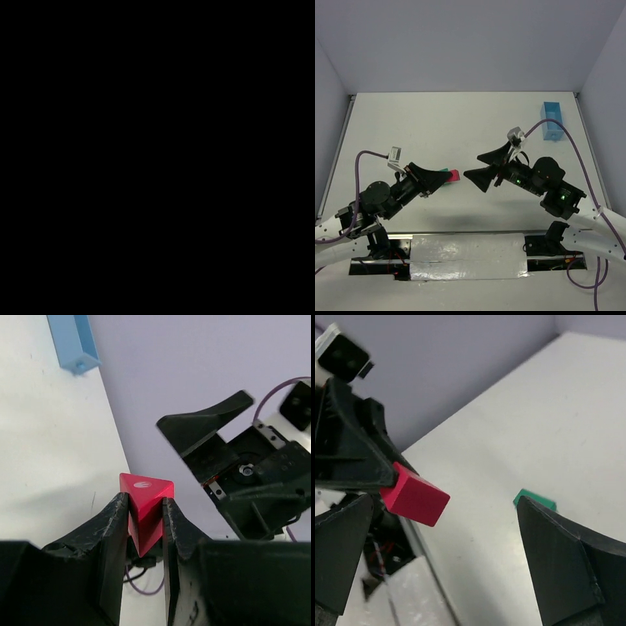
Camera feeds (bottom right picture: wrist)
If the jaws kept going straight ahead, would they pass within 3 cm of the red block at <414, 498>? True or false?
false

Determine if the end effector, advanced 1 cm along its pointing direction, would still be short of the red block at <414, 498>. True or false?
true

